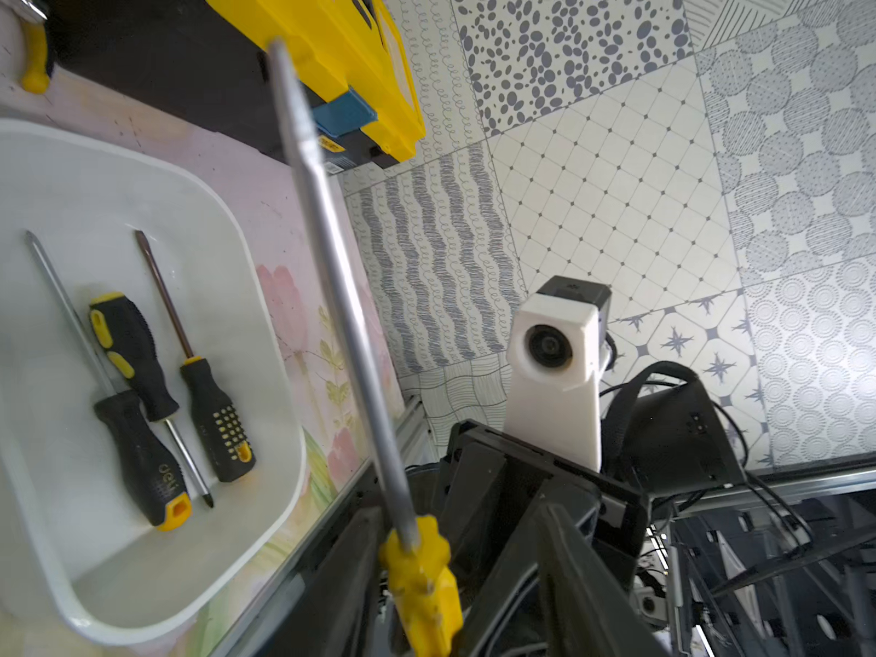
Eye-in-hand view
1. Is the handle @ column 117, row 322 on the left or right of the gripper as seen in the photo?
Left.
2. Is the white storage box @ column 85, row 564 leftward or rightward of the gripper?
Left.
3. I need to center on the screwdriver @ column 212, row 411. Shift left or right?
Left.
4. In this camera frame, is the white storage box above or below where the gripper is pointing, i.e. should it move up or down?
Down.
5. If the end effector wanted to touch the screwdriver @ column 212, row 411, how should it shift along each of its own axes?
0.188 meters left, 0.098 meters down and 0.159 meters forward.
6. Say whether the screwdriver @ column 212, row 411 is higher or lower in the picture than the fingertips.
Higher.
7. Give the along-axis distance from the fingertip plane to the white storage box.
0.064 meters.
